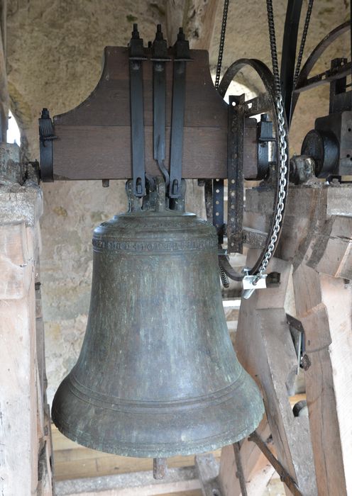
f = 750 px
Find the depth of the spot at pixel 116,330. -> 273.1 cm
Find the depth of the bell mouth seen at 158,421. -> 258.7 cm
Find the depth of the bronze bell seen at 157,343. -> 269.0 cm
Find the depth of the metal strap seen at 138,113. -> 300.2 cm
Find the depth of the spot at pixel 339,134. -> 330.3 cm
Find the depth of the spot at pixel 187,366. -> 269.7 cm
